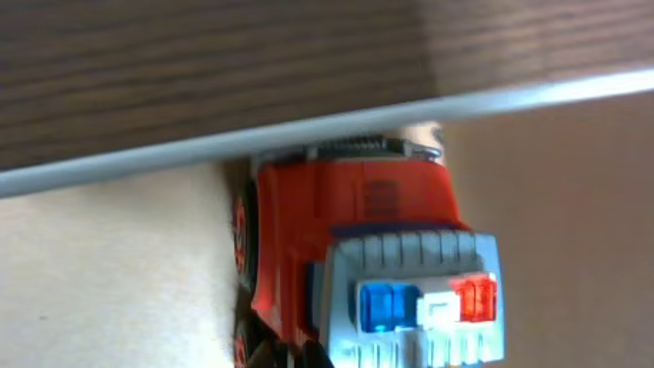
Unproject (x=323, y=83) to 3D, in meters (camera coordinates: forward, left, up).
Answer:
(0.159, 0.002, 0.034)

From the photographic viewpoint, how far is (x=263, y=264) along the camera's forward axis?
0.12m

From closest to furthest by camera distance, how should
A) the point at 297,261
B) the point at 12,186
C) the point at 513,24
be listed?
the point at 297,261 < the point at 12,186 < the point at 513,24

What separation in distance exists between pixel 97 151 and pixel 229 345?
78 mm

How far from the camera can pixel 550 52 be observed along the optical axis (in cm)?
18.4

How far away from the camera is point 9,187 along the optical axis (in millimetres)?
132

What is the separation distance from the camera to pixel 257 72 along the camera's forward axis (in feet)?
0.50

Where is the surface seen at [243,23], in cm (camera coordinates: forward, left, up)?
(15.0, 2.7, 5.2)

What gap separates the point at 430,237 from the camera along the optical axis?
0.351 feet

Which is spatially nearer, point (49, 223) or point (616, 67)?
point (49, 223)

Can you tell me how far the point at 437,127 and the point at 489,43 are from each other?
36mm

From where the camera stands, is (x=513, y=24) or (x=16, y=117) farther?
(x=513, y=24)

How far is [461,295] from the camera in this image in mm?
105

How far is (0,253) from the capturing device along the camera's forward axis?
132 mm

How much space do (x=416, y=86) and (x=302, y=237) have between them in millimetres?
82

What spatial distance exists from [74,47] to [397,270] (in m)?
0.12

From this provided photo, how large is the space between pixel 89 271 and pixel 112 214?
0.02 metres

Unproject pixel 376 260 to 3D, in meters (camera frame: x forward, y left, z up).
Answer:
(0.103, -0.011, -0.017)

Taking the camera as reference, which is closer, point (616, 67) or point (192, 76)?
point (192, 76)

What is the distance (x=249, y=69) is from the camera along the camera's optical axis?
15.1 centimetres

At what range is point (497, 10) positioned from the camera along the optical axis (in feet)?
0.58

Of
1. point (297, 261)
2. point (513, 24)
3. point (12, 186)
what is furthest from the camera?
point (513, 24)
